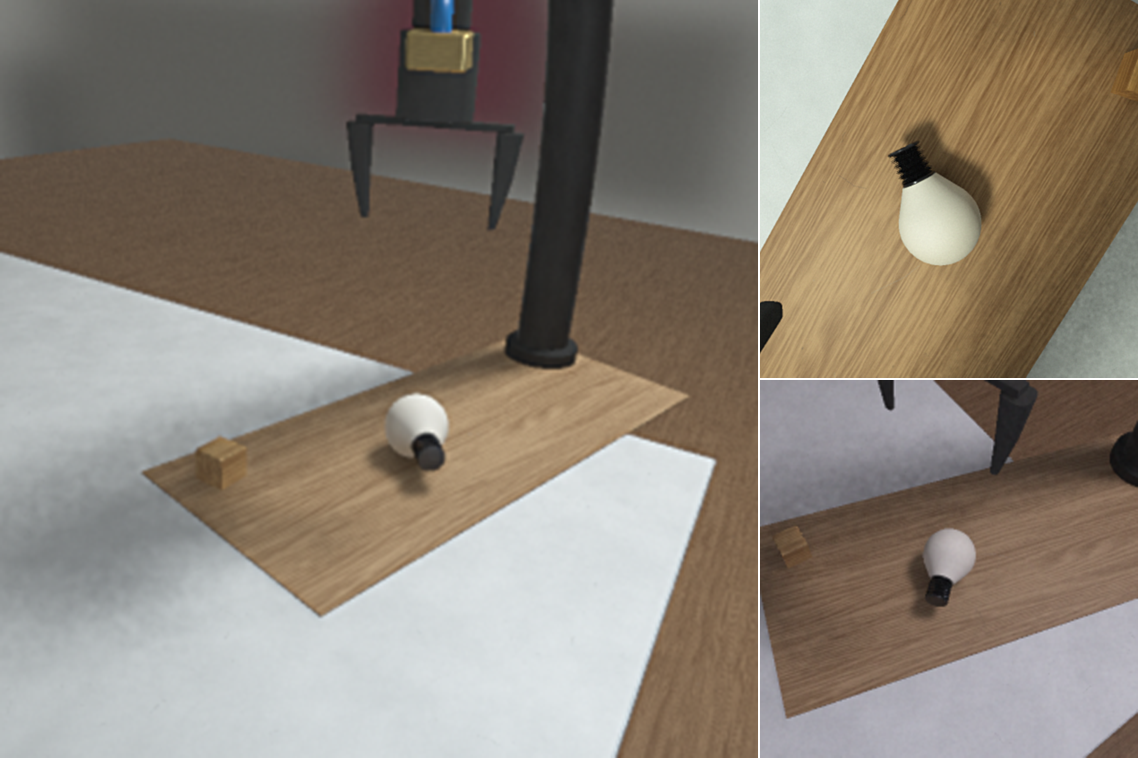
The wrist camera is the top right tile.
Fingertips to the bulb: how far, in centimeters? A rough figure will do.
17
